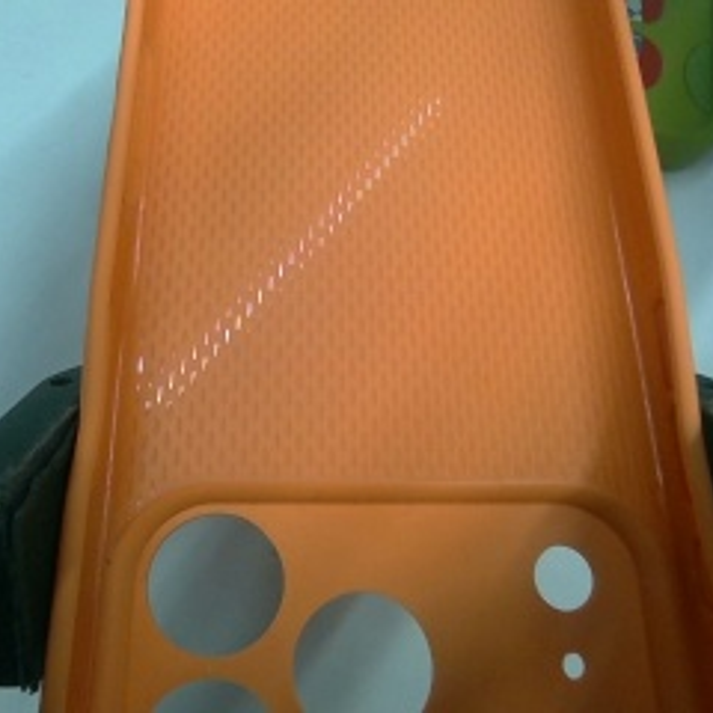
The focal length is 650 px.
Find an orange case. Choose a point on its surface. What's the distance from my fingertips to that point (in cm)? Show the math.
Where the fingertips would meet: pixel (372, 399), depth: about 11.4 cm
Orange case: pixel (390, 369), depth: about 9.1 cm
Ahead = object depth - fingertip depth = 9.1 - 11.4 = -2.3 cm
Right of the fingertips: about 0.1 cm
Down from the fingertips: about -0.6 cm
Straight-line distance = sqrt(ahead^2 + right^2 + down^2) = sqrt((-2.3)^2 + 0.1^2 + (-0.6)^2) = 2.4 cm
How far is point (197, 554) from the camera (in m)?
0.144
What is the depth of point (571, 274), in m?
0.096
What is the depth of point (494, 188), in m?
0.101
